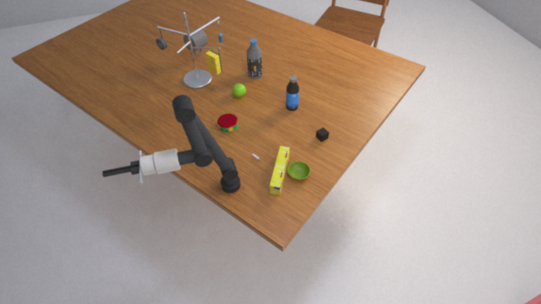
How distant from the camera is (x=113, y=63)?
5.917 ft

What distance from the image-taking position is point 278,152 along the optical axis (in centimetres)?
135.1

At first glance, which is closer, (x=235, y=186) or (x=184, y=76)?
(x=235, y=186)

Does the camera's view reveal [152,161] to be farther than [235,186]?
No

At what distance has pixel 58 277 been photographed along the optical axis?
6.185ft

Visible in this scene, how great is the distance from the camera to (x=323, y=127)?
4.746ft

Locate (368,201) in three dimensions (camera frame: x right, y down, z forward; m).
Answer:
(0.586, 0.294, 2.163)

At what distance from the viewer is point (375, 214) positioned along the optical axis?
210.5 centimetres

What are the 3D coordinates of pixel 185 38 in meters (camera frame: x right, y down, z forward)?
(-0.400, -0.533, 1.683)

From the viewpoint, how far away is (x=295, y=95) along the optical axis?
149.6cm

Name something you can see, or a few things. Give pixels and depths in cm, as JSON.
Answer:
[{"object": "bottle", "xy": [254, 61], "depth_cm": 162.8}, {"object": "block", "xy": [322, 134], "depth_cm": 142.3}, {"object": "sponge", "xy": [213, 62], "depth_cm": 147.9}]

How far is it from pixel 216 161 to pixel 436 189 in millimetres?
1598

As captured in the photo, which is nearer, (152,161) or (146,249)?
(152,161)

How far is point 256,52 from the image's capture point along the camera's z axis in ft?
5.268

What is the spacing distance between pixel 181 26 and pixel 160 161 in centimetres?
123.2

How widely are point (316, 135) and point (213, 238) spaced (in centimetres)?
93.0

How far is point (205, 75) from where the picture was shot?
1.711 meters

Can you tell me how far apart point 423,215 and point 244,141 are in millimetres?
1248
